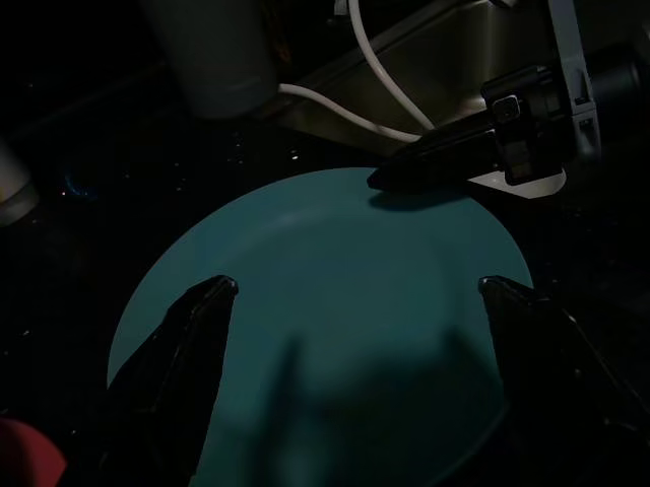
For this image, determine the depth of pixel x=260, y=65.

46 centimeters

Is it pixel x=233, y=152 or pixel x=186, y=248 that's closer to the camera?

pixel x=186, y=248

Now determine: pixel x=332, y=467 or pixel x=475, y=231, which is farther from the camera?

pixel x=475, y=231

